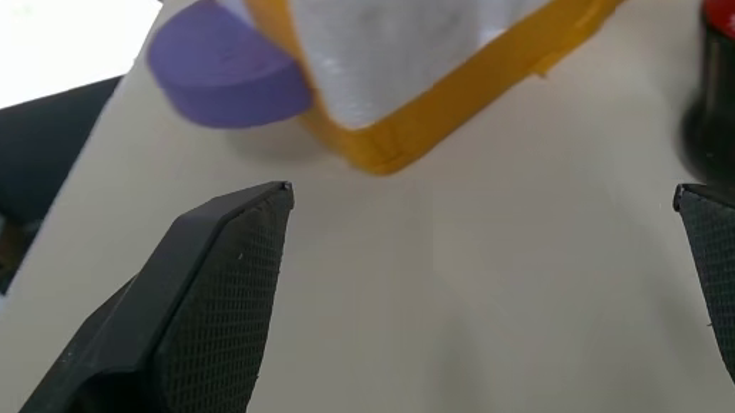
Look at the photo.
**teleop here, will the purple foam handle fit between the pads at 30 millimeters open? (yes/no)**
no

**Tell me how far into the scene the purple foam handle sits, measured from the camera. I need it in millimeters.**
246 millimeters

